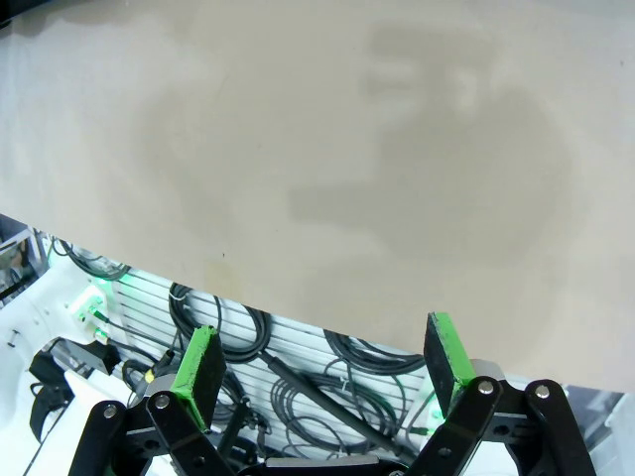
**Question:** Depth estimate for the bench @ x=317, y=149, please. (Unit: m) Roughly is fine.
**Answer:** 0.26 m.

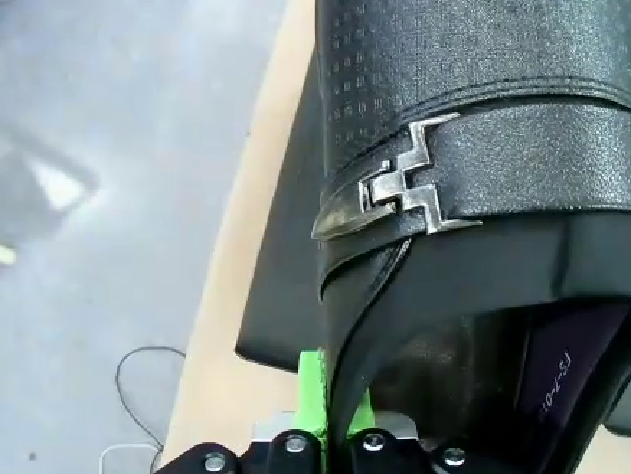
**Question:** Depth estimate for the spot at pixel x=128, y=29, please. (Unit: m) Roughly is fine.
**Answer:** 1.12 m.

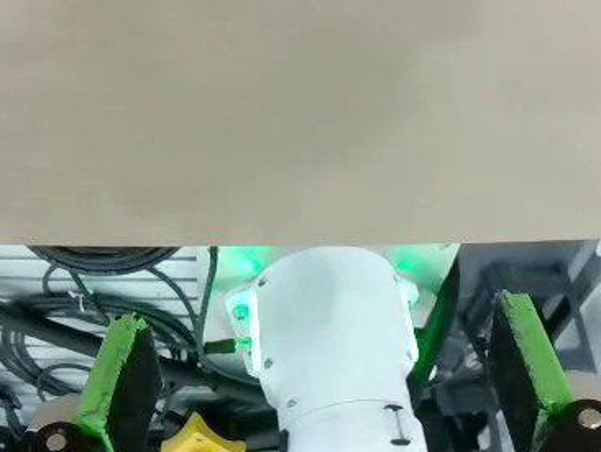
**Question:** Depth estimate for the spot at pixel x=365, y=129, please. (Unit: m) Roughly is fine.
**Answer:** 0.25 m.

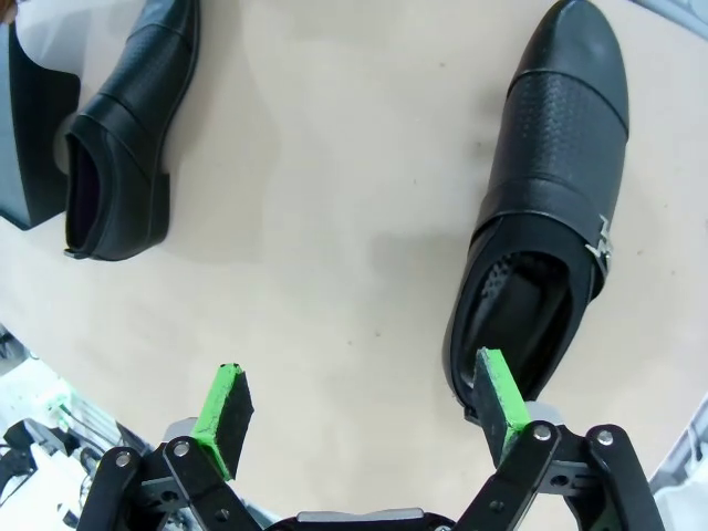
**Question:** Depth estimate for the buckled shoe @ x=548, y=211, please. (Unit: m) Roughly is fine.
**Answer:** 0.18 m.

